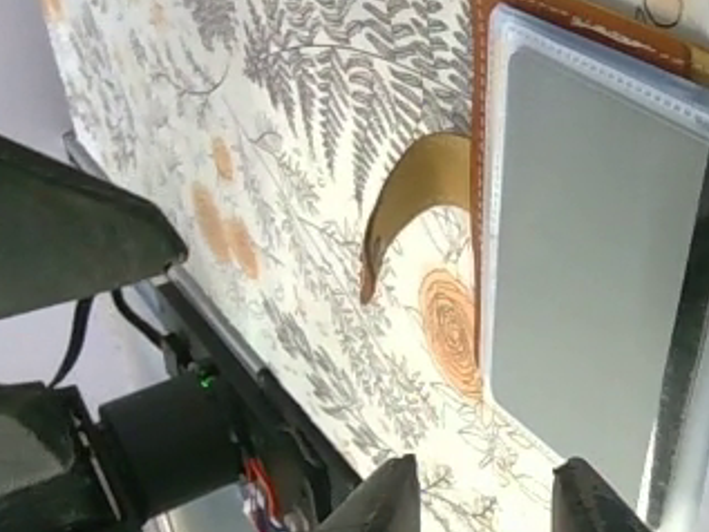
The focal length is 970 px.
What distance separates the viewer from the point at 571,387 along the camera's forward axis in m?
0.201

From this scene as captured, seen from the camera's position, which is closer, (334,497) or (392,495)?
(392,495)

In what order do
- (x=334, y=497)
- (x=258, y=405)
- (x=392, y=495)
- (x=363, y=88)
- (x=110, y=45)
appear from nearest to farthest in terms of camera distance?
(x=392, y=495), (x=363, y=88), (x=334, y=497), (x=258, y=405), (x=110, y=45)

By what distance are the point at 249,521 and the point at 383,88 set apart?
37.4 cm

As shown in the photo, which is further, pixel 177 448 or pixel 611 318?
pixel 177 448

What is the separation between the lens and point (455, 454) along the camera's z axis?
298 mm

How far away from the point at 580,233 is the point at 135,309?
1.615 feet

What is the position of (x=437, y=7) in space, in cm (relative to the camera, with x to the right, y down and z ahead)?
(2.0, -5.9, 22.7)

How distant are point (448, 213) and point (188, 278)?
30.3cm

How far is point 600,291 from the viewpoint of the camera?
18.2 centimetres

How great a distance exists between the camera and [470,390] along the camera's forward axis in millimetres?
273

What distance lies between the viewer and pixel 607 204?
6.83 inches

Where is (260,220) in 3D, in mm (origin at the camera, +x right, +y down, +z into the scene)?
(-35, -17, 392)

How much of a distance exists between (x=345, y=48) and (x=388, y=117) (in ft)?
0.080

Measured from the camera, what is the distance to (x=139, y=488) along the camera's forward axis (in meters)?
0.465

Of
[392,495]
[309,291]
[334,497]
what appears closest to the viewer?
[392,495]

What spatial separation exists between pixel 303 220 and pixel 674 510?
7.81 inches

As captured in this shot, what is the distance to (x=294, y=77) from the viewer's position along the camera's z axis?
1.033 ft

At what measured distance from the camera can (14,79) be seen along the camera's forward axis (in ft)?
2.277

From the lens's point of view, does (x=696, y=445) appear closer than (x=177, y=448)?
Yes

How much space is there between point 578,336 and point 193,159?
290mm

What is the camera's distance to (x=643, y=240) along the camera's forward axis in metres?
0.166

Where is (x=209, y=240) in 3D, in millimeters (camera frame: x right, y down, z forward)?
(-66, -11, 472)
